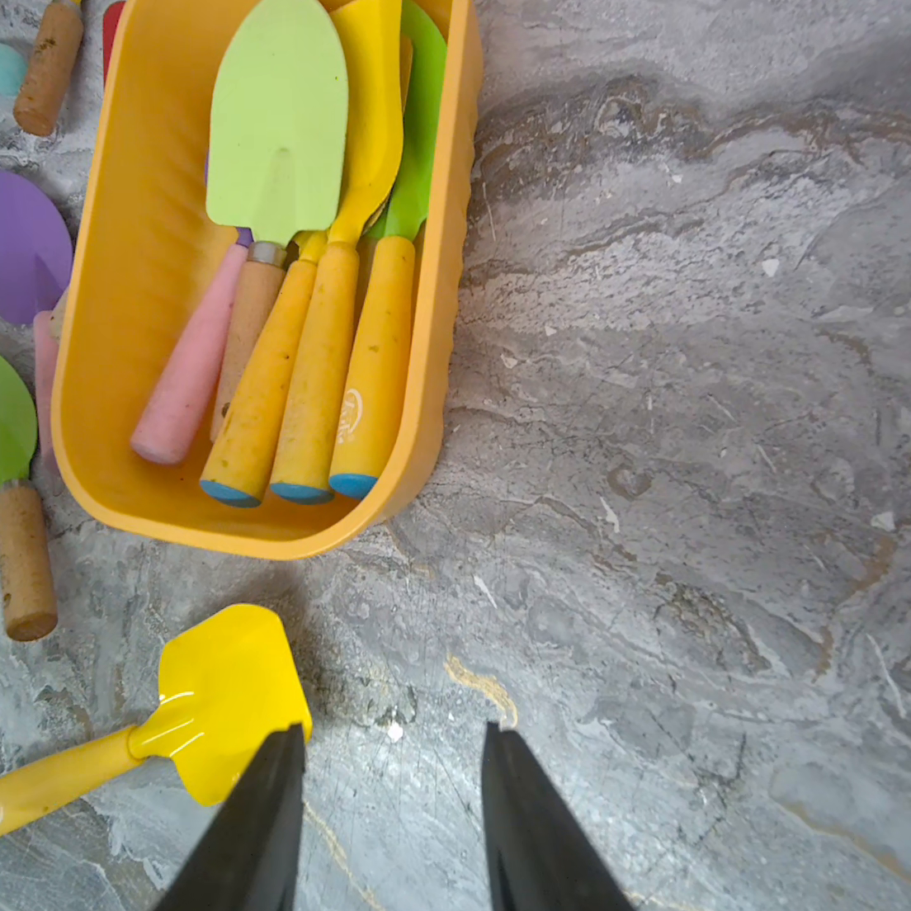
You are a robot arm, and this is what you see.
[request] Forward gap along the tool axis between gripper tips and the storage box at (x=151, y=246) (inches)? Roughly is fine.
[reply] The storage box at (x=151, y=246) is 8 inches ahead.
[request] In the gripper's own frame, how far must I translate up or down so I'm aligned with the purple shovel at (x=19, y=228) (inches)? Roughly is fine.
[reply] Shift 2 inches up.
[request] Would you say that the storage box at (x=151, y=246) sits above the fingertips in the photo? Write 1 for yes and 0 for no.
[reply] 1.
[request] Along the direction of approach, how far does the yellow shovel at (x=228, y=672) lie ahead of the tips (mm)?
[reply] Around 118 millimetres forward.
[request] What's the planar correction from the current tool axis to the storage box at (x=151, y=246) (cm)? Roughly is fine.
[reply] You'd move 12 centimetres left and 5 centimetres up.
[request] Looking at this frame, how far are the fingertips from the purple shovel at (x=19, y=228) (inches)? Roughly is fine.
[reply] Looks like 15 inches.
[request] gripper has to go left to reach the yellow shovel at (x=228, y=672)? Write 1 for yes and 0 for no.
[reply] 1
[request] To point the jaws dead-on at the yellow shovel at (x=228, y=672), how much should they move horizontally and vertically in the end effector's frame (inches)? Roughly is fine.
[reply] You'd move 3 inches left and 4 inches down.
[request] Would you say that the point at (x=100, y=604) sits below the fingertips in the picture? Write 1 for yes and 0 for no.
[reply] 0.
